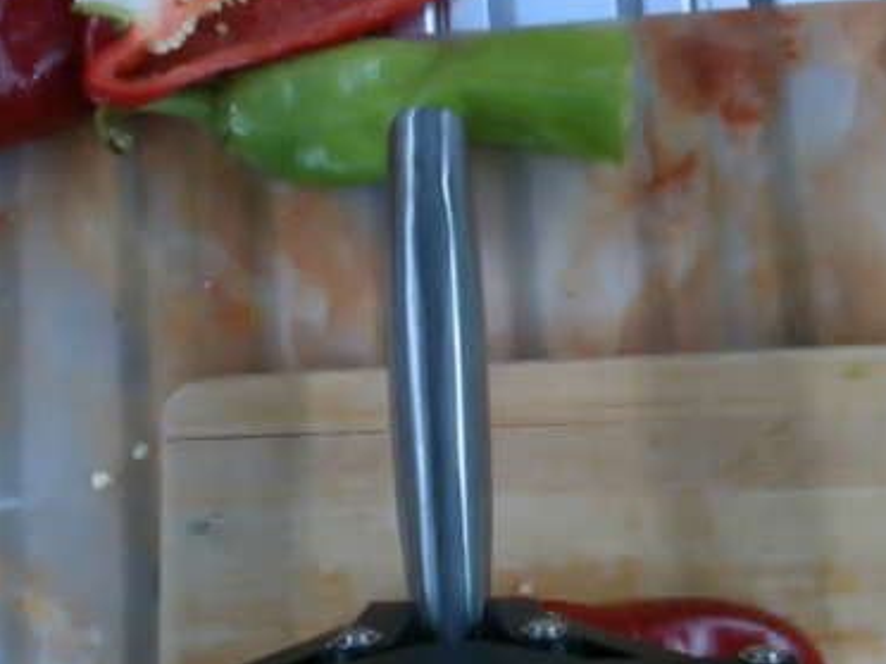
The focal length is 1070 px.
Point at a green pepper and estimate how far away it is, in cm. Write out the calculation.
Location: (534, 86)
Edges: (207, 126), (632, 88)
Size in the image = √((632 - 207)² + (126 - 88)²) = 427 px
Actual size ≈ 12.3 cm
Depth = focal length · actual size / size in the image = 1070 · 12.3 / 427 = 30.8 cm
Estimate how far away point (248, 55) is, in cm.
30.8
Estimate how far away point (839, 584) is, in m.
0.294
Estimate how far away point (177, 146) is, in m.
0.341
